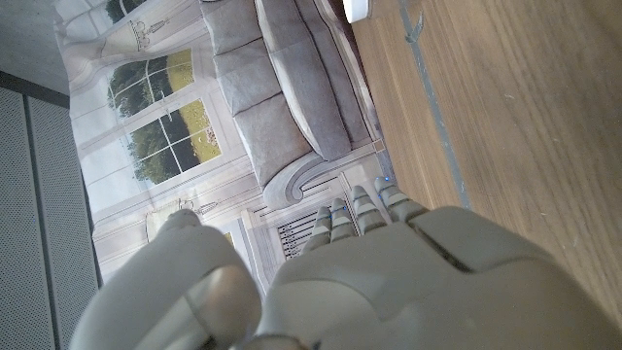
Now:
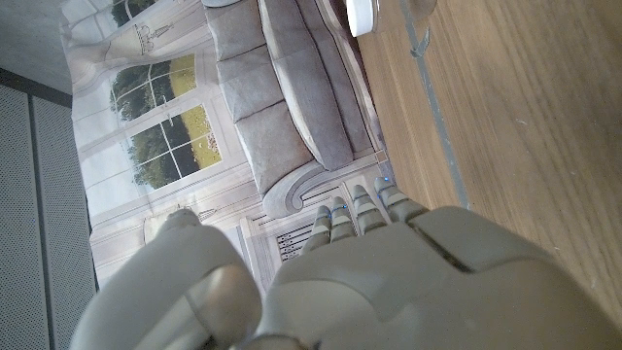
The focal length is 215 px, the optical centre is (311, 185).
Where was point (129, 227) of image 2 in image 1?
[132, 222]
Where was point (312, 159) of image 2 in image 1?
[311, 151]
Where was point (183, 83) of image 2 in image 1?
[180, 78]
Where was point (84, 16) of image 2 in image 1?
[78, 13]
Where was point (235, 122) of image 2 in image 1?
[234, 115]
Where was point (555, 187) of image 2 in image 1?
[540, 155]
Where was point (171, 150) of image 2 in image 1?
[171, 145]
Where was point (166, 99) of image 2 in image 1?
[164, 94]
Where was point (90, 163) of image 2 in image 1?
[90, 161]
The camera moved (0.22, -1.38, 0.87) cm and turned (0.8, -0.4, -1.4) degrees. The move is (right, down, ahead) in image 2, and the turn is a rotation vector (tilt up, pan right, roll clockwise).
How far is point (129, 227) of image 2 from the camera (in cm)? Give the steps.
In image 1: (132, 222)
Lens distortion: small
Without the rotation = (132, 222) rotated by (-0.8, 0.4, 1.4) degrees = (133, 221)
Disparity in y = 221 - 227 = -6 px, too small to triangulate
Estimated depth ~ 58.6 cm
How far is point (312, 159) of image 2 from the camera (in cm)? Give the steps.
In image 1: (311, 151)
Lens distortion: small
Without the rotation = (311, 151) rotated by (-0.8, 0.4, 1.4) degrees = (313, 154)
Disparity in y = 154 - 159 = -5 px, too small to triangulate
Estimated depth ~ 54.1 cm
